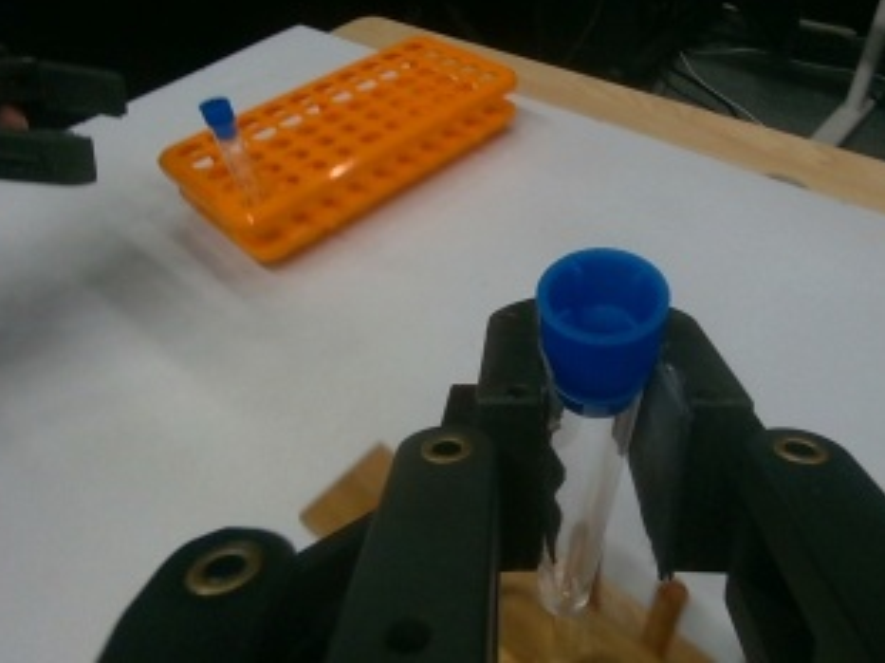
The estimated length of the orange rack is 245 mm.
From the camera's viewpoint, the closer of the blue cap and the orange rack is the blue cap.
